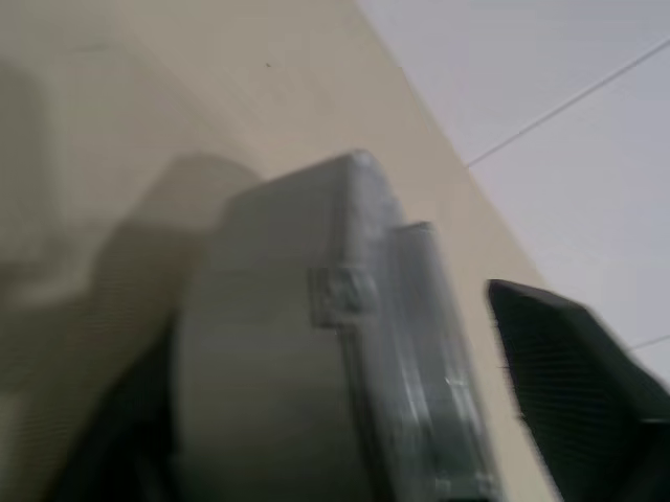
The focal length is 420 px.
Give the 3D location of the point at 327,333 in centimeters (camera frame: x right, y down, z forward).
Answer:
(-0.2, 1.3, 6.4)

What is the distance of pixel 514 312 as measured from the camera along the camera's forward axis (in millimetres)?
88

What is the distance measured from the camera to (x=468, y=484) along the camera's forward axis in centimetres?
7.2

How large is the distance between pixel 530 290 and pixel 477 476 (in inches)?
1.56

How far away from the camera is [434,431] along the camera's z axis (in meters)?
0.074

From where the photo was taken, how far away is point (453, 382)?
0.270ft

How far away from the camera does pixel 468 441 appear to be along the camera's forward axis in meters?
0.075

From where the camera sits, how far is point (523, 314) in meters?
0.085

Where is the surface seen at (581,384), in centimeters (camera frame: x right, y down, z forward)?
(4.1, 2.2, 6.9)

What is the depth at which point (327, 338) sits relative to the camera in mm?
64

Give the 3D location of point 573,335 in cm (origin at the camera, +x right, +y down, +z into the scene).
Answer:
(4.1, 1.5, 7.2)

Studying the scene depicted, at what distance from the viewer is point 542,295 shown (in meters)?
0.085

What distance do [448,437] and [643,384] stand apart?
0.106 ft

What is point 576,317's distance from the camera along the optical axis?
75 millimetres
